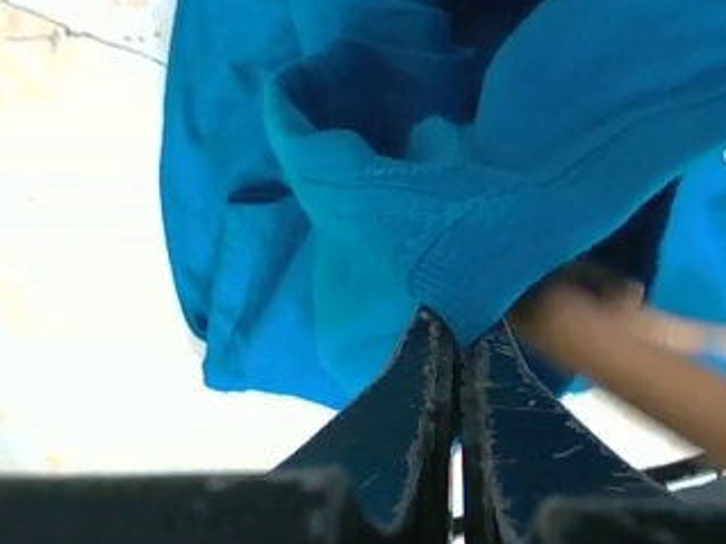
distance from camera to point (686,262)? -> 10.3 in.
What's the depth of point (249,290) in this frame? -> 11.6 in.
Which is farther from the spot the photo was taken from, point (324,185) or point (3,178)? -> Point (3,178).
